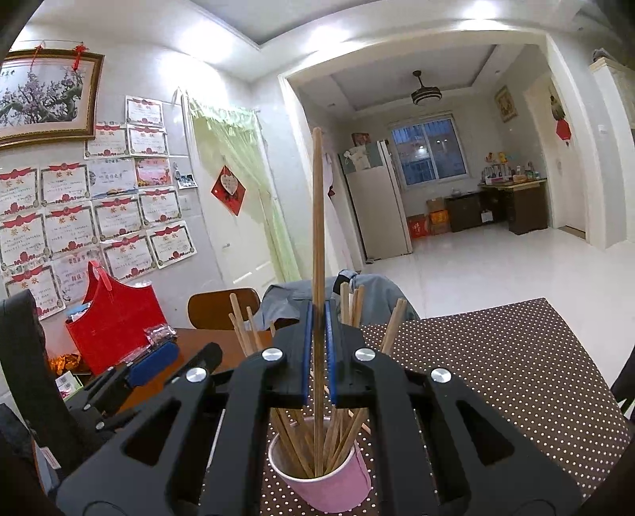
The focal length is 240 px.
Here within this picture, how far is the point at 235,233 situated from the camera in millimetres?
1798

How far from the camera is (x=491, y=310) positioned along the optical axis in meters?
0.420

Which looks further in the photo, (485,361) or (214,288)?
(214,288)

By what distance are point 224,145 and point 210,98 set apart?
430 millimetres

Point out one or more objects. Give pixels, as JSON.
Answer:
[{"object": "single upright chopstick", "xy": [317, 198]}, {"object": "cup", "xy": [333, 490]}]

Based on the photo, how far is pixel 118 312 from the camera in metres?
0.620

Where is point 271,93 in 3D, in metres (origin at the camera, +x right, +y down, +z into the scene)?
(-0.467, -1.513, 2.076)

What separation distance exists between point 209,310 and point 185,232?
532mm

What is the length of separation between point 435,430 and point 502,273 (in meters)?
2.598

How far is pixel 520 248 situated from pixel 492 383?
298.4 centimetres

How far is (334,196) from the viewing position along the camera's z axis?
295.5cm

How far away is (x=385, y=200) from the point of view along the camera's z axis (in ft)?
11.303

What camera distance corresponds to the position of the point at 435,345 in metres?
0.392

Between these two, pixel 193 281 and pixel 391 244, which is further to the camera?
pixel 391 244

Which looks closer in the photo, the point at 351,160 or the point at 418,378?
the point at 418,378

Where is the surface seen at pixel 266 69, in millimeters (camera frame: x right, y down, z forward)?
(-509, -1743, 1945)

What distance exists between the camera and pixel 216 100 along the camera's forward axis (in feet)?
5.300

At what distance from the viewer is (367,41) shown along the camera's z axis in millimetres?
1661
